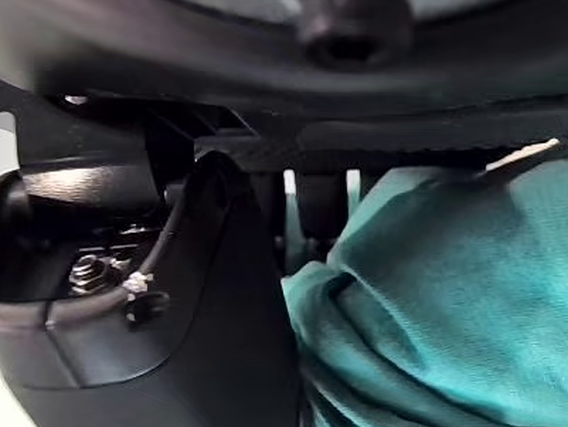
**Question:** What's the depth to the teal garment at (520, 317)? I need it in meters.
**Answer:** approx. 0.071 meters

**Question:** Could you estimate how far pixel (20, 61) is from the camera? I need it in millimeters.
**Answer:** approx. 55 millimeters

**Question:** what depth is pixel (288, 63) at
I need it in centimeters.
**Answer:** approx. 4.8 centimeters

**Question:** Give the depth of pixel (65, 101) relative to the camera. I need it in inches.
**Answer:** approx. 2.5 inches

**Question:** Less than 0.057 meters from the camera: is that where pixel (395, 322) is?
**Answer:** nope

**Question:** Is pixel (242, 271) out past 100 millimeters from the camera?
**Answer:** nope

